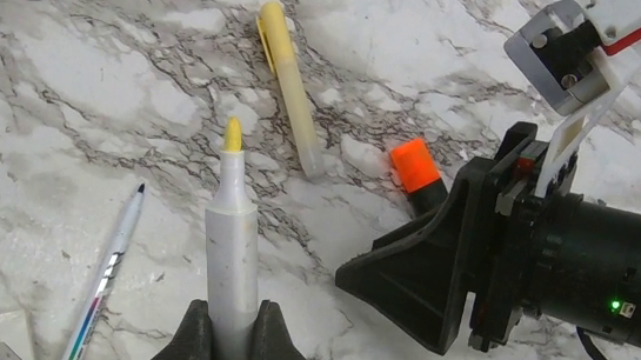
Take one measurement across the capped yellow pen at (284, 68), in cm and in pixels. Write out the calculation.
Actual span: about 11.8 cm
Edge pixels: (266, 2), (315, 175)
Span in the image = sqrt((315 - 266)^2 + (175 - 2)^2) = 180 px
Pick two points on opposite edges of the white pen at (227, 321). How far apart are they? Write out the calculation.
Actual span: about 1.0 cm
Edge pixels: (211, 322), (254, 320)
Span in the image = sqrt((254 - 211)^2 + (322 - 320)^2) = 43 px
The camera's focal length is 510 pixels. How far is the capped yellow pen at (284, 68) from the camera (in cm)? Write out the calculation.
Depth = focal length * actual span / span in the image = 510 * 11.8 / 180 = 33.4 cm
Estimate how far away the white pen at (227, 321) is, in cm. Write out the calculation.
Depth = focal length * actual span / span in the image = 510 * 1.0 / 43 = 11.9 cm
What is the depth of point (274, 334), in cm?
11.3
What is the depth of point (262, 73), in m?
0.345
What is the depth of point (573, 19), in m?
0.190
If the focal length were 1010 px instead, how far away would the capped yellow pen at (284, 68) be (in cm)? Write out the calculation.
Depth = focal length * actual span / span in the image = 1010 * 11.8 / 180 = 66.2 cm
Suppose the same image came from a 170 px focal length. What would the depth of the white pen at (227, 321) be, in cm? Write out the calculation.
Depth = focal length * actual span / span in the image = 170 * 1.0 / 43 = 4.0 cm
